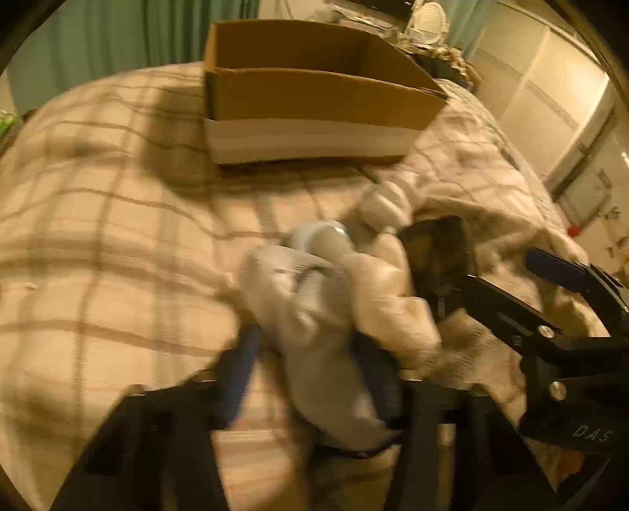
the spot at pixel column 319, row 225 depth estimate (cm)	19.1
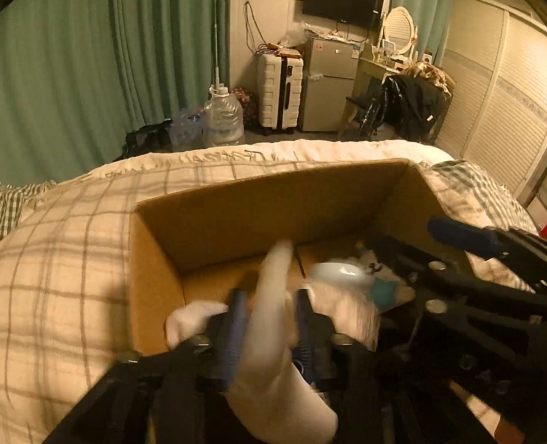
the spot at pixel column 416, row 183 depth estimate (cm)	17.1
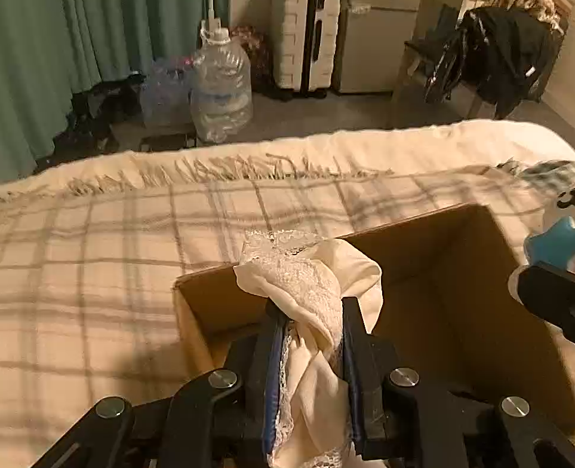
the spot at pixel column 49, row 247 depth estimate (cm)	29.4
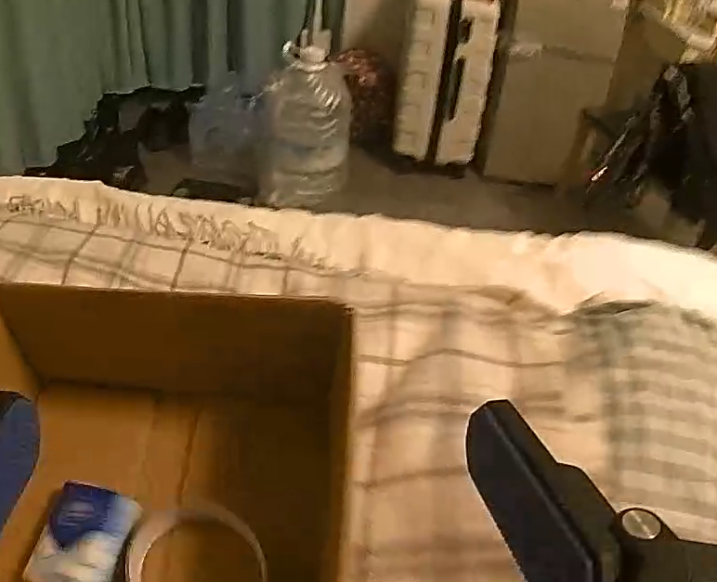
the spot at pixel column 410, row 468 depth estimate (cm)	33.4
